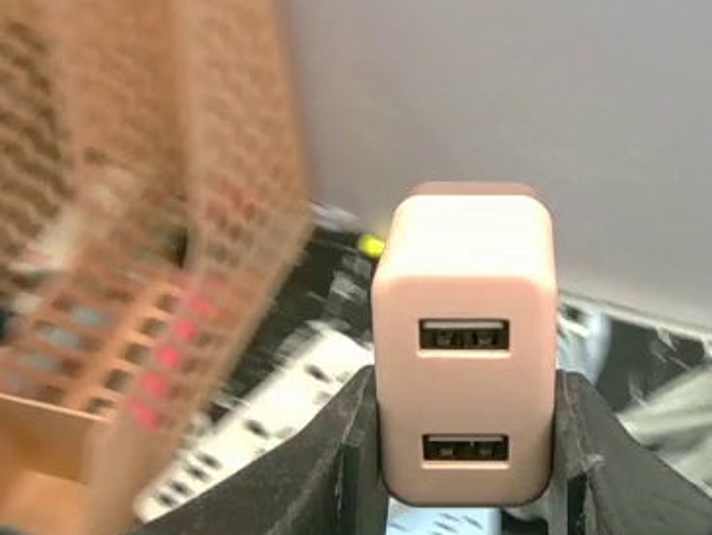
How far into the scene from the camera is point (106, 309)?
2.076ft

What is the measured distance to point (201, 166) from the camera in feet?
1.717

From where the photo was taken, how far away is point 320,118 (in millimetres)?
636

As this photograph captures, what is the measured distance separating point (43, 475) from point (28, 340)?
95 mm

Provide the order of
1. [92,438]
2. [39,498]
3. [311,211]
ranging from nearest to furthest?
[92,438] → [39,498] → [311,211]

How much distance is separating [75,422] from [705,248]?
0.407m

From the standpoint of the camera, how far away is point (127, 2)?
22.38 inches

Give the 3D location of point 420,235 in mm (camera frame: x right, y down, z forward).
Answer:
(10, -5, 123)

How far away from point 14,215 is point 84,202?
85 mm

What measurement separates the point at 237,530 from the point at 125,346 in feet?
1.838

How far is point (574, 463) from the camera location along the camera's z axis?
0.333 ft

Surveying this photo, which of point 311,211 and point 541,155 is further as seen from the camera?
point 311,211

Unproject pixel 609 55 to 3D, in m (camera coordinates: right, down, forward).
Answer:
(0.152, -0.128, 0.494)

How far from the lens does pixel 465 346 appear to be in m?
0.117

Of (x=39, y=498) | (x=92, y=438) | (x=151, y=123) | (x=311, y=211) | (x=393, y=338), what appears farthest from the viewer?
(x=311, y=211)

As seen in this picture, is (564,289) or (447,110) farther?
(564,289)

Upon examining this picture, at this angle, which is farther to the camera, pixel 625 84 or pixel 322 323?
pixel 322 323

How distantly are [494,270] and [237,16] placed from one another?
0.450 m

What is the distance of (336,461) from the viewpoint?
10.5 centimetres

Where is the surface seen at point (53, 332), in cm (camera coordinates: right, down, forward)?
(-19.7, 4.4, 61.0)

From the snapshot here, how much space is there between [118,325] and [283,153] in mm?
167

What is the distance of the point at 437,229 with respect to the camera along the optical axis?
0.408 feet

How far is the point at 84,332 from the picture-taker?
61.8 centimetres
